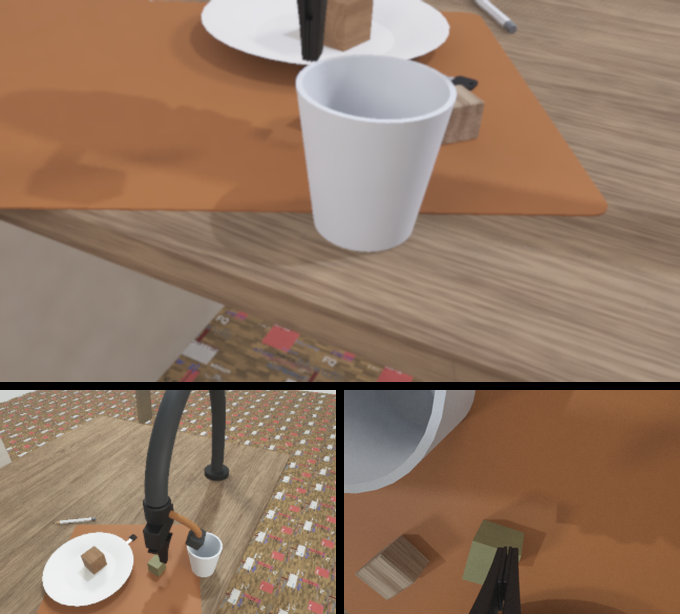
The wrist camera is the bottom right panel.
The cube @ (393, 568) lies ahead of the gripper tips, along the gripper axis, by 3.3 centimeters.
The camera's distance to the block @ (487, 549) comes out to 15.5 centimeters.
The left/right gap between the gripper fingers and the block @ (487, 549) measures 1.6 centimeters to the left.
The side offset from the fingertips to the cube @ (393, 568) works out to 8.3 centimeters to the left.
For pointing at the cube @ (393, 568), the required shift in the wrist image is down.
